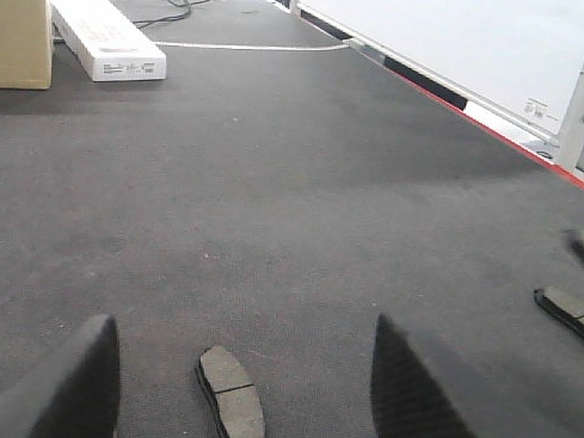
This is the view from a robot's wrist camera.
1. Q: distance between the surface at 53,102 and the surface at 472,226? In centimetres, please. Leave out the unit.
67.4
2. Depth check: which is nearer the camera, the surface at 344,233 or the surface at 22,376?
surface at 22,376
3. Work out how far the surface at 434,115 is from the camera's viewpoint. In centimetres, please. Leave out the unit.
113.8
4. From where this photo was taken, how far away is the surface at 472,226? In centimetres, please. Leave out the unit.
76.6
5. How far away from the viewer does the surface at 374,304 sit? In centimetres, please. Leave out the unit.
59.1
6. Determine whether the surface at 56,66 or the surface at 53,102 is closer to the camera.
surface at 53,102
